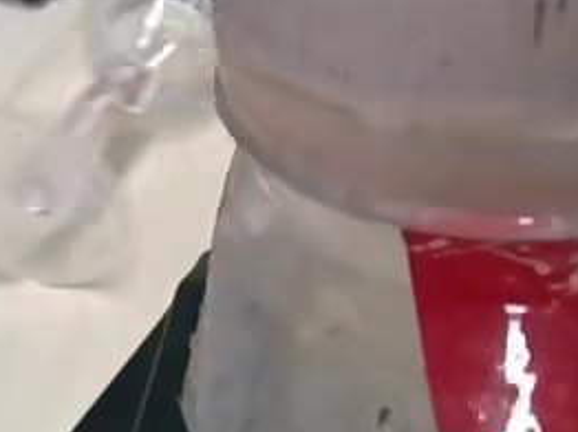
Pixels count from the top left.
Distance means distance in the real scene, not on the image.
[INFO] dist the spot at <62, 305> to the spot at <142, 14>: 5 inches
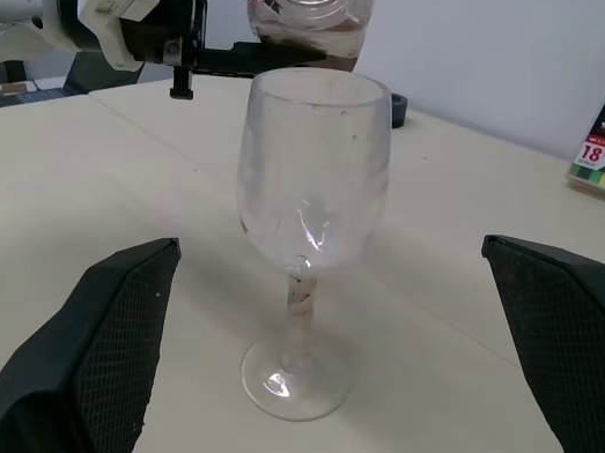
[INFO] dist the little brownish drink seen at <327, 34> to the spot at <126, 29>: 4 inches
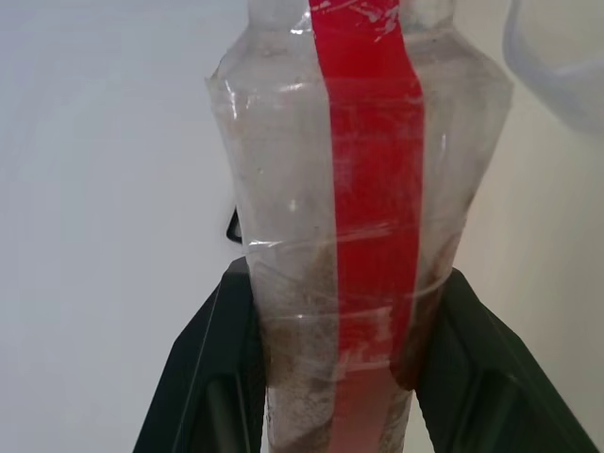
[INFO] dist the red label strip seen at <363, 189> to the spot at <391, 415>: 2 inches
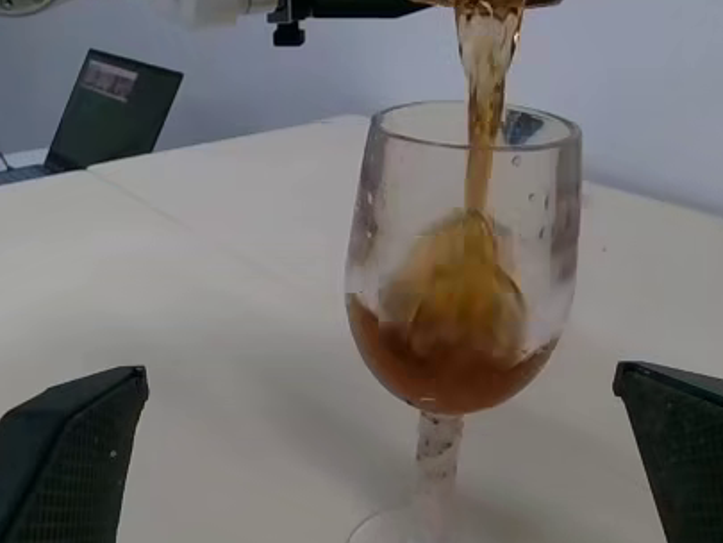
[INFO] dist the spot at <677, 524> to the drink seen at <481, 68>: 6 inches
